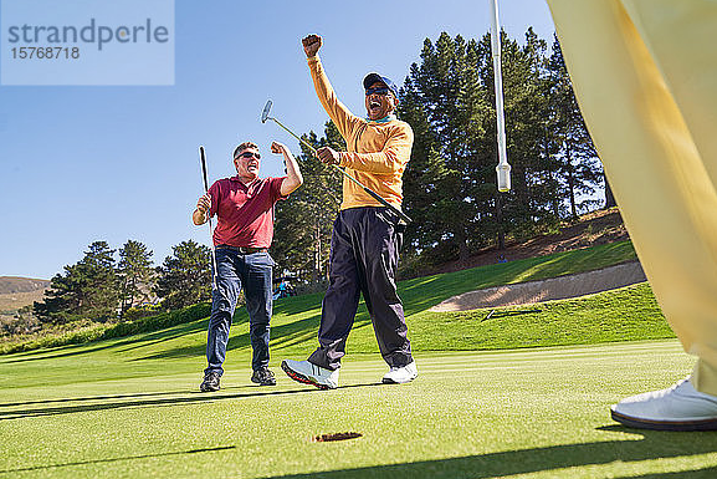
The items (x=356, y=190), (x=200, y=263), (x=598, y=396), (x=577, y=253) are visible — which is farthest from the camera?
(x=200, y=263)

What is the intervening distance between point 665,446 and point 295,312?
868 inches

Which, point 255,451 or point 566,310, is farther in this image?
point 566,310

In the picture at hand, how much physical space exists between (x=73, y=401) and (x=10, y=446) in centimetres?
206

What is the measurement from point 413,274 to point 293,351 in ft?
65.5

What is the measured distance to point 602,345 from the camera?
9376 mm

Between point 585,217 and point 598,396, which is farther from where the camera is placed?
point 585,217

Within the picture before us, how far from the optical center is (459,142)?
113 ft

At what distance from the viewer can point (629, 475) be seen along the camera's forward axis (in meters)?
1.08

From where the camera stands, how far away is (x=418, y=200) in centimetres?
3535

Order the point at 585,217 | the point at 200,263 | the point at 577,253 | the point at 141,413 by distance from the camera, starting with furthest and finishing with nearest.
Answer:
the point at 200,263, the point at 585,217, the point at 577,253, the point at 141,413

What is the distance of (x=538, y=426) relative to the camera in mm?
1583

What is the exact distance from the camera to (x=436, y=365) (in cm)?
611

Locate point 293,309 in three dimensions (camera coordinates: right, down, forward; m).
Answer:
(-2.76, 2.97, 24.16)

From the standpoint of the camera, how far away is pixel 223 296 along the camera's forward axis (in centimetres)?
414

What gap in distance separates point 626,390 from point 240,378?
3.82 m

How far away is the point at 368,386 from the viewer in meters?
3.36

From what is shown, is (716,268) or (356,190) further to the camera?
(356,190)

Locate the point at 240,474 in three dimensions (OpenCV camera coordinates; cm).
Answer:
(-26, 52, 125)

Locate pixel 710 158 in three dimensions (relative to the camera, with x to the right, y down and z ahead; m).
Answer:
(0.75, -0.17, 1.21)

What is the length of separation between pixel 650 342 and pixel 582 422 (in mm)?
7995

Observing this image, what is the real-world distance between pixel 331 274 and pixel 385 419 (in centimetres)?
189

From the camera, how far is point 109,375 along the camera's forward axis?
389 inches
